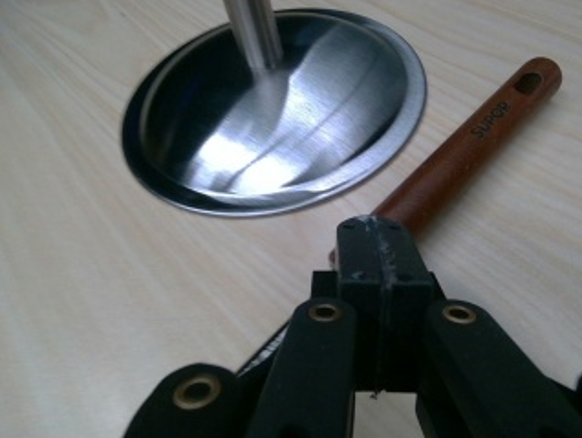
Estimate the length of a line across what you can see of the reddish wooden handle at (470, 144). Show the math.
Real size ≈ 1.5 cm
Opposite edges: (457, 131), (485, 159)
Size in the image = √((485 - 457)² + (159 - 131)²) = 40 px
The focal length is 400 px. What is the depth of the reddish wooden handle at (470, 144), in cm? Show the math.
Depth = focal length · real size / size in the image = 400 · 1.5 / 40 = 15.0 cm
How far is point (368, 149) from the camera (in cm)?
16.7
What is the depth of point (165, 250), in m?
0.152
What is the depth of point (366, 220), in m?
0.097
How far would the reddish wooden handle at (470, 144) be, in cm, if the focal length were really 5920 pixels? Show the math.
Depth = focal length · real size / size in the image = 5920 · 1.5 / 40 = 222.0 cm
